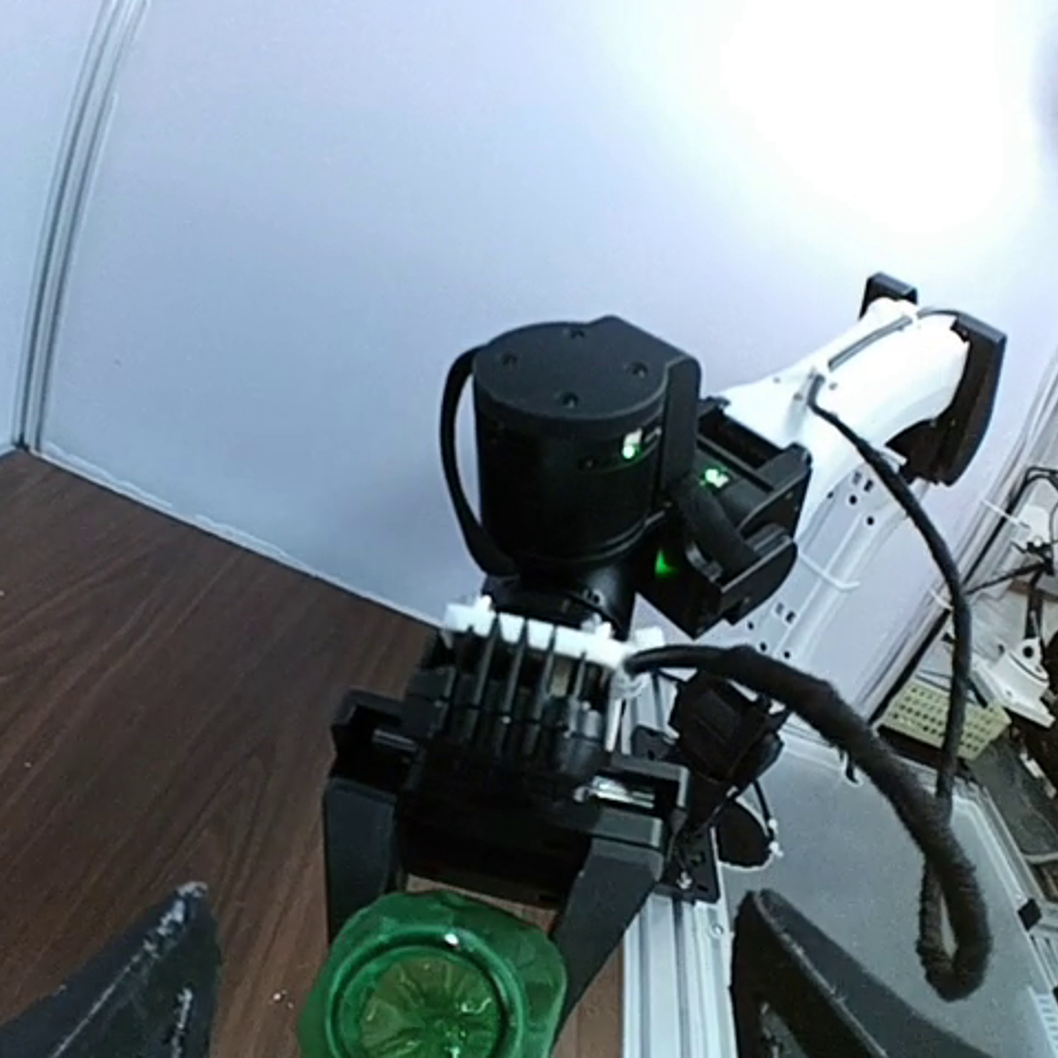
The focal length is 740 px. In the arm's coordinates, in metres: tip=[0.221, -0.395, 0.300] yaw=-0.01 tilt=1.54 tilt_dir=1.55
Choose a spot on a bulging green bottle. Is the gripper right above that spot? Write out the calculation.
Bulging green bottle: pixel (435, 975)
Where the gripper would land: (414, 1027)
Offset right in the picture ≈ 0.002 m
Offset up in the picture ≈ 0.009 m
Picture right, in the arm's axes = (cos(yaw), sin(yaw)) = (cos(-0.01), sin(-0.01)) = (1.000, -0.010)
Picture up, in the arm's axes = (-sin(yaw), cos(yaw)) = (0.010, 1.000)
Move = offset right * picture right + offset up * picture up = 0.002 * (1.000, -0.010) + 0.009 * (0.010, 1.000) = (0.002, 0.009) m
New position = tip + move = (0.221, -0.395) + (0.002, 0.009) = (0.223, -0.386) m
Distance to move = sqrt(0.002^2 + 0.009^2) = 0.009 m
Lined up (within 0.02 m)? 0.009 < 0.02, so yes
